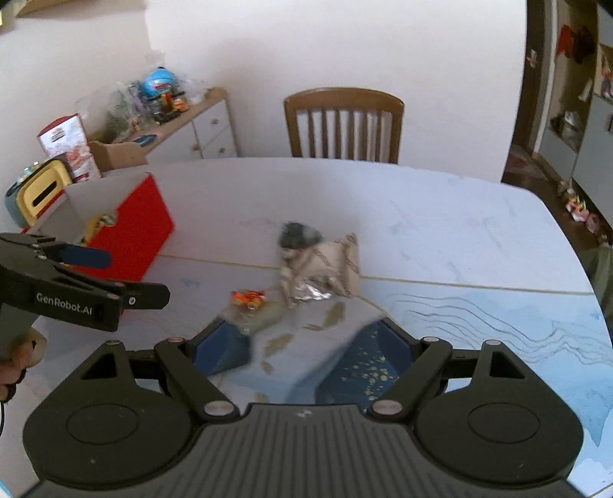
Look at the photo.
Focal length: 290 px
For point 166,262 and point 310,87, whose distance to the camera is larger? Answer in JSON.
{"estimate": "point 310,87"}
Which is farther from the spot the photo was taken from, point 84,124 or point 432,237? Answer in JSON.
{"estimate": "point 84,124"}
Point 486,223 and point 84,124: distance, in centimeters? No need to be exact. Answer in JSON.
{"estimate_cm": 111}
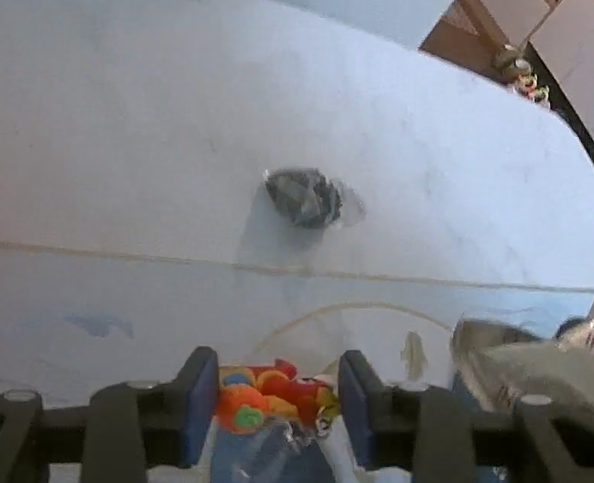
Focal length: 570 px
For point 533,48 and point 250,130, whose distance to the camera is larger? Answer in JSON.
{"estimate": "point 533,48"}
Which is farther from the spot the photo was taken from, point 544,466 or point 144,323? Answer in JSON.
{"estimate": "point 144,323"}
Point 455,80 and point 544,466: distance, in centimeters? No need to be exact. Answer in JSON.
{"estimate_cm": 58}
